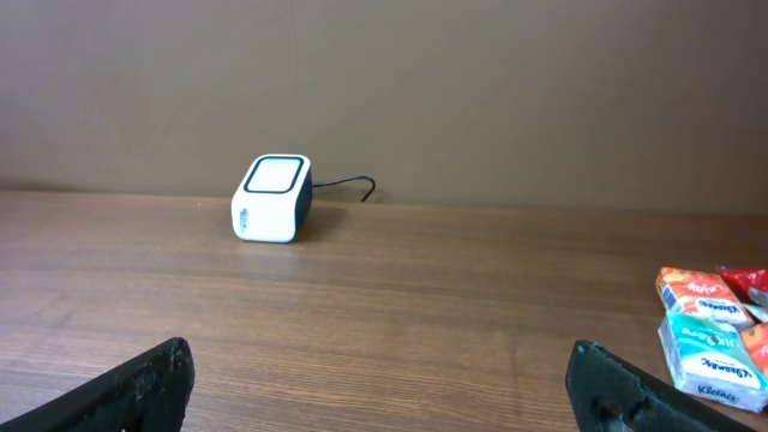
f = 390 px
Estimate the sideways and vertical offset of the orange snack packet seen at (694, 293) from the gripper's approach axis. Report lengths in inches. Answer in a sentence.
Aligning the claw with the orange snack packet seen at (694, 293) in the end effector's frame takes 11.6 in right and 5.8 in down.
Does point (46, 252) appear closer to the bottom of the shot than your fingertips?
No.
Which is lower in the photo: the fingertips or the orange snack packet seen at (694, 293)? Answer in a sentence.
In the photo, the fingertips appear lower than the orange snack packet seen at (694, 293).
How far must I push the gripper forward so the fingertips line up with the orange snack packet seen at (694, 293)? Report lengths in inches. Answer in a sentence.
In the pointing direction, the distance still to close between the jaws and the orange snack packet seen at (694, 293) is 9.1 in.
